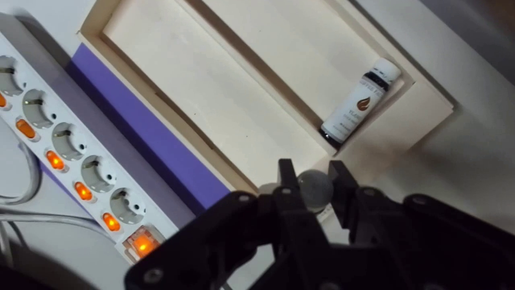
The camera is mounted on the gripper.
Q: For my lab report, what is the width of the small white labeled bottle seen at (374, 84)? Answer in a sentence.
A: The small white labeled bottle seen at (374, 84) is roughly 0.022 m across.
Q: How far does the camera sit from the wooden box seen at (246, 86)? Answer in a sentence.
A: The image puts the wooden box seen at (246, 86) at a depth of 0.278 m.
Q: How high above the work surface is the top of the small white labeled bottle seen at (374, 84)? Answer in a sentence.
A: The top of the small white labeled bottle seen at (374, 84) is 0.028 m above the work surface.
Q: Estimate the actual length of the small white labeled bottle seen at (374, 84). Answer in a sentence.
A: The object referred to as the small white labeled bottle seen at (374, 84) is roughly 0.080 m long.
